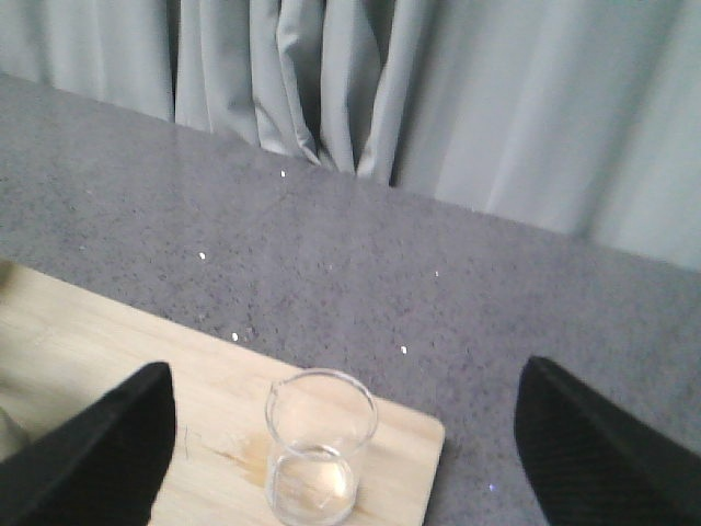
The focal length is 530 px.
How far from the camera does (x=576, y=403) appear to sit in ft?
0.299

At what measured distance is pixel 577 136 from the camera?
52.3cm

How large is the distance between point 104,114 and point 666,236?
647 mm

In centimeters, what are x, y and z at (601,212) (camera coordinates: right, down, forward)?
(25.9, -4.1, 56.6)

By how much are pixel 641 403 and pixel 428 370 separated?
14.8 cm

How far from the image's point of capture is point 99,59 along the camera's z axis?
2.195 ft

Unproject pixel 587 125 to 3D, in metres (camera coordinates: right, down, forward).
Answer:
(0.222, -0.120, 0.516)

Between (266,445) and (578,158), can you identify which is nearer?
(266,445)

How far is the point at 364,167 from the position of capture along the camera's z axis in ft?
1.997

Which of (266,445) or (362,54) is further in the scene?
(362,54)

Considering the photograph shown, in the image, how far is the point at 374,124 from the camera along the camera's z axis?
1.885ft

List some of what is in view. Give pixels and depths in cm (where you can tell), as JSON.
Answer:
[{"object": "beaker", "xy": [319, 454]}, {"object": "grey curtain", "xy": [438, 89], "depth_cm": 57.4}]

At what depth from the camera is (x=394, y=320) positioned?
0.411 m

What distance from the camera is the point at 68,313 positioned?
1.126ft

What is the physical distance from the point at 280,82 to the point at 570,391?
0.542m

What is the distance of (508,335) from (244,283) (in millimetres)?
210

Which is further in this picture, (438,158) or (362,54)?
(438,158)

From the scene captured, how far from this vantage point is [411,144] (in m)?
0.606
